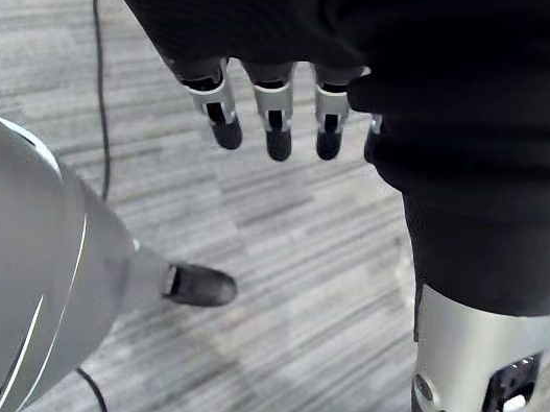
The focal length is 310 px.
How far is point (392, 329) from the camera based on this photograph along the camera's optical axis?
66.9 centimetres

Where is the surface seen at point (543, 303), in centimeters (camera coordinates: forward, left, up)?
(5.5, -5.2, -1.9)

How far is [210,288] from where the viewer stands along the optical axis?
548mm

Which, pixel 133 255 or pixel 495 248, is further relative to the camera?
pixel 133 255

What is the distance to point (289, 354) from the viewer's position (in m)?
0.59

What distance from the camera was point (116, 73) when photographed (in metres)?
0.60

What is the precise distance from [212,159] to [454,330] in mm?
589

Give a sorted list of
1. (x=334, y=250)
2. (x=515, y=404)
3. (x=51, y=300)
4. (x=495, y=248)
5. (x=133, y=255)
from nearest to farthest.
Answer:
(x=495, y=248) → (x=515, y=404) → (x=51, y=300) → (x=133, y=255) → (x=334, y=250)

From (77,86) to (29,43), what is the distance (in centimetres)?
9.6

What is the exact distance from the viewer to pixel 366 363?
63.3cm

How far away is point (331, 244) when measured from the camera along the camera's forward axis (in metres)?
0.67

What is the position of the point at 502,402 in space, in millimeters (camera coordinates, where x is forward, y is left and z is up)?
(73, -58, -50)

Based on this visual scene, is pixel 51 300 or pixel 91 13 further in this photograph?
pixel 91 13

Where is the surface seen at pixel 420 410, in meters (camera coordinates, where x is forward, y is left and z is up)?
(0.095, -0.047, -0.066)

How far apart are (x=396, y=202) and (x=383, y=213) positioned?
48 millimetres

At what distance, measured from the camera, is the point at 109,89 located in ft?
1.94

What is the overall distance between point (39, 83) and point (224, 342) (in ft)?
1.74

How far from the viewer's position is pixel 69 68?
1.893 ft

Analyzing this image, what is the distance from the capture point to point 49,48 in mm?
574

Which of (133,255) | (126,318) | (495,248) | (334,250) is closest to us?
(495,248)

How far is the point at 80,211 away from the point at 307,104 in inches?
23.95

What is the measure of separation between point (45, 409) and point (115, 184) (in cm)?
35.2

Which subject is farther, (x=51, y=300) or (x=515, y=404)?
(x=51, y=300)
